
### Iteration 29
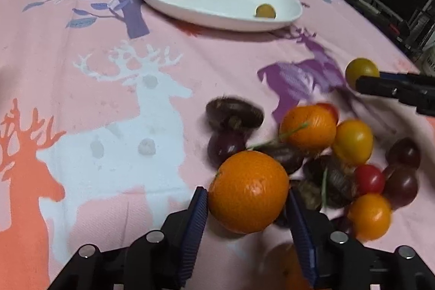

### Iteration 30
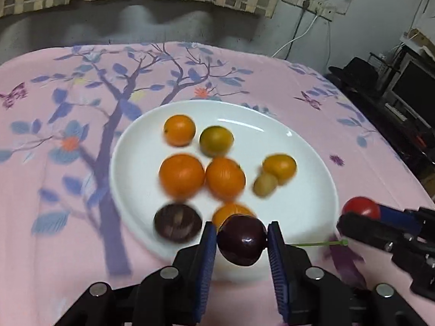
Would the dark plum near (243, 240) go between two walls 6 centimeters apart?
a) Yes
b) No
a) Yes
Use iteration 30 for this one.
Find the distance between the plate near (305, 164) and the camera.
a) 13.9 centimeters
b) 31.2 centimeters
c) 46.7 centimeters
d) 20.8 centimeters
b) 31.2 centimeters
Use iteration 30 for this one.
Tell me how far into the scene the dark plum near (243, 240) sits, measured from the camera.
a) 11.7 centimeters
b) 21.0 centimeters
a) 11.7 centimeters
